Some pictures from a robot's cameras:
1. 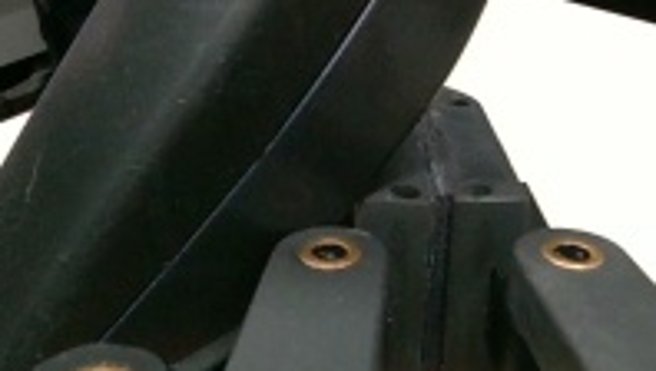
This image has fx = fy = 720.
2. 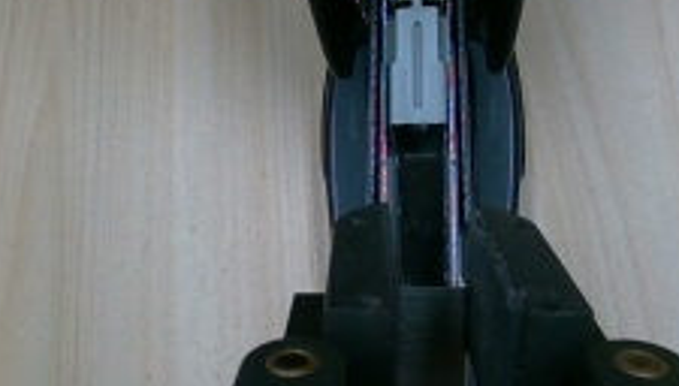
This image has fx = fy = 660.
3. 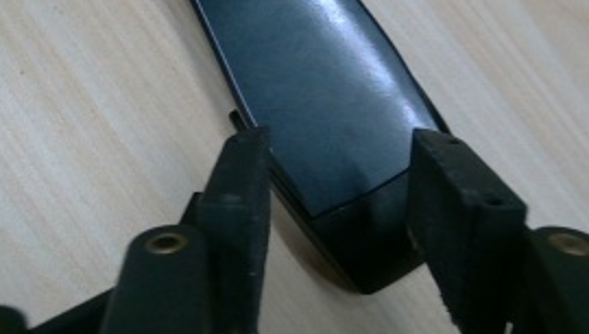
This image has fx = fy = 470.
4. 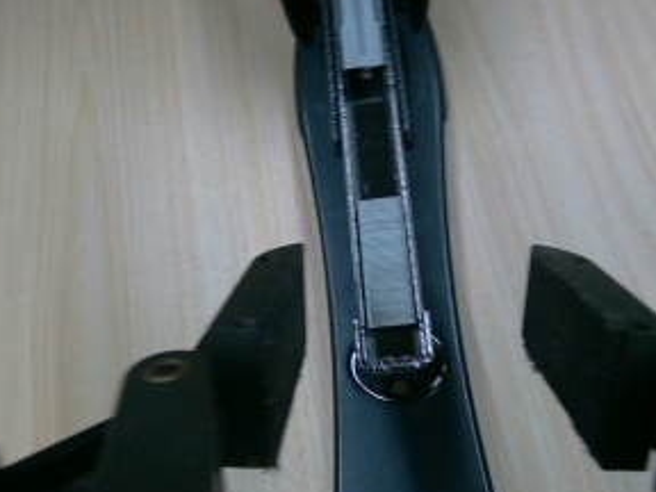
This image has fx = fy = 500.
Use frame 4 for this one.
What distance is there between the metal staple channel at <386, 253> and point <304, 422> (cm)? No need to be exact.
Roughly 7 cm.
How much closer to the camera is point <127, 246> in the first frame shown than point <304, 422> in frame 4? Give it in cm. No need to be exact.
8 cm.
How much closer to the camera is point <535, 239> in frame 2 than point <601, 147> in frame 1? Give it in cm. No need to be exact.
25 cm.
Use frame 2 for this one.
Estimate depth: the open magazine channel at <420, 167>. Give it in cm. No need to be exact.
Roughly 14 cm.
